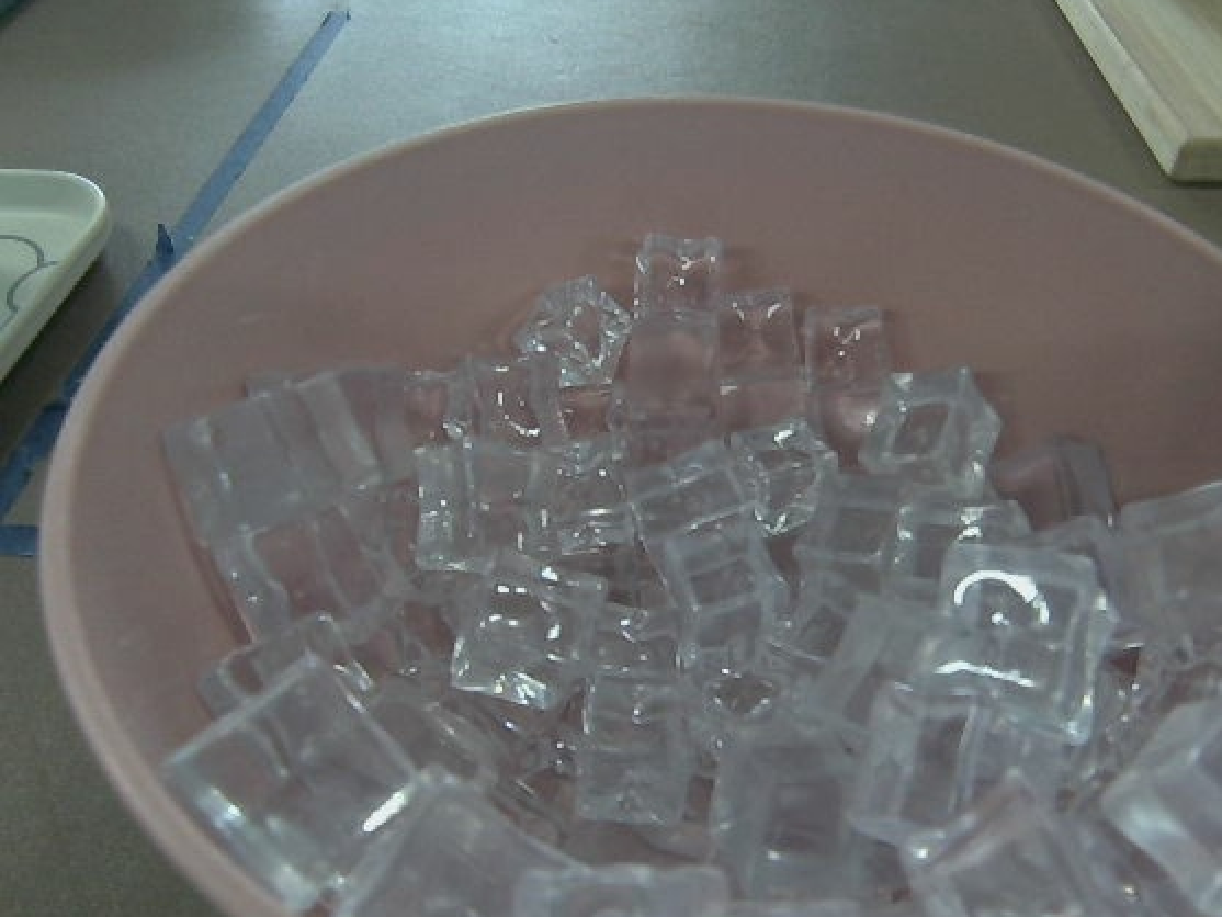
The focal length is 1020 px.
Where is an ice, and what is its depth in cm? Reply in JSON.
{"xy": [295, 775], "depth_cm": 13.4}
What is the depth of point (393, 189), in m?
0.207
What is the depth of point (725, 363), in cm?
22.6
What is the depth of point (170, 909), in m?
0.198
